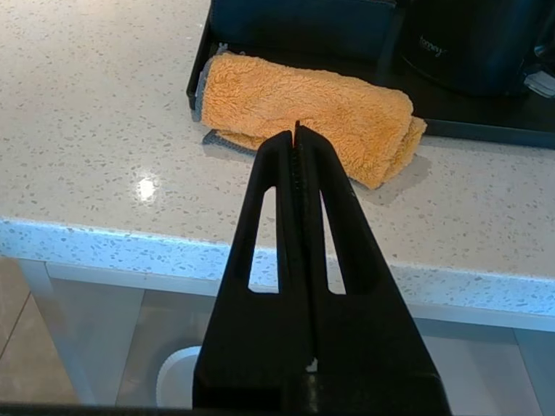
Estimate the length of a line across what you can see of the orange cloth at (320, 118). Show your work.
Physical size ≈ 15.2 cm
Opposite edges: (205, 81), (415, 149)
Size in the image = sqrt((415 - 205)^2 + (149 - 81)^2) = 221 px
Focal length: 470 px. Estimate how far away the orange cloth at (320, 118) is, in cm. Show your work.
Distance = focal length * physical size / size in the image = 470 * 15.2 / 221 = 32.3 cm
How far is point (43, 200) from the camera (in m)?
0.291
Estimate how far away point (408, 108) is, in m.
0.320
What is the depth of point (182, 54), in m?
0.421
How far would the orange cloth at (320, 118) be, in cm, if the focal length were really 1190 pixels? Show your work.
Distance = focal length * physical size / size in the image = 1190 * 15.2 / 221 = 81.8 cm
